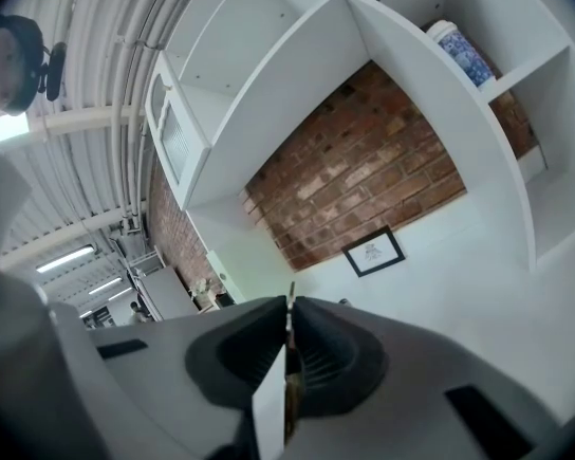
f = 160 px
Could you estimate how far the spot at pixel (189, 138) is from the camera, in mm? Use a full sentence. The spot at pixel (189, 138) lies at roughly 338 mm from the camera.
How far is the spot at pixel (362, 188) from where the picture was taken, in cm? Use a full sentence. The distance from the camera to the spot at pixel (362, 188) is 46.8 cm.
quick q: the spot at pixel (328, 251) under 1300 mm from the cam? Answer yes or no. Yes
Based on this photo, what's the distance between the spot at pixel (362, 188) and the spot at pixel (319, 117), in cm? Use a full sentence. Between the spot at pixel (362, 188) and the spot at pixel (319, 117), the distance is 27.6 cm.
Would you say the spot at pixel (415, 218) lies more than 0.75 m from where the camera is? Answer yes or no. No
